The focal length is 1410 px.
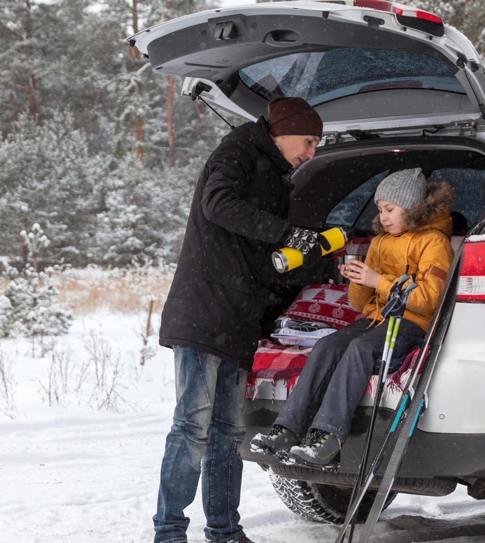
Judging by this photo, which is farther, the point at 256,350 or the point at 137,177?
the point at 137,177

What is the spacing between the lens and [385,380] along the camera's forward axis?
5.20 meters

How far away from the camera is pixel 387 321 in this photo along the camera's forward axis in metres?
5.94

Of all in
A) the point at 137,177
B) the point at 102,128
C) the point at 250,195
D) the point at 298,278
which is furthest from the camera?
the point at 102,128

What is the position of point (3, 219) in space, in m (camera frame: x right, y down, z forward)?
(-5.90, -1.27, 34.78)

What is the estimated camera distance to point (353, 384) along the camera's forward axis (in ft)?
17.6

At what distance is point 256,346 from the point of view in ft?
20.2

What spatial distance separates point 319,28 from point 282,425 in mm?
1535

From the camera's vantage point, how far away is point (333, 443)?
520 centimetres

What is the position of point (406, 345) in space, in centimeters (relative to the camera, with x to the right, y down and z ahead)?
(66, 30, 570)

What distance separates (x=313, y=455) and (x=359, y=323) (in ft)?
3.96

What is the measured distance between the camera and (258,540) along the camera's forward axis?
22.1 ft

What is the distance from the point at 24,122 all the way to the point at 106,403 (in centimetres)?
2577

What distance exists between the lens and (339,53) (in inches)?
249

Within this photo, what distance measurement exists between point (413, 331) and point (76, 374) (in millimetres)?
8626

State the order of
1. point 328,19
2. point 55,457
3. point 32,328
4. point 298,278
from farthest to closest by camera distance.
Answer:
point 32,328 → point 55,457 → point 298,278 → point 328,19

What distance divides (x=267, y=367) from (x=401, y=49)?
1632 millimetres

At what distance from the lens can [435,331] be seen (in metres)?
5.06

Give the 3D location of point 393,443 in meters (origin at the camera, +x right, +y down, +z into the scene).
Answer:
(0.54, 0.62, 5.04)

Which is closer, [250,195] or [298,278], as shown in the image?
[250,195]

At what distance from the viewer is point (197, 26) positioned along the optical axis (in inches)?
225

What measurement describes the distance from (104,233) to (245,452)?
33728mm

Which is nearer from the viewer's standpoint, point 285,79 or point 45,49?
point 285,79
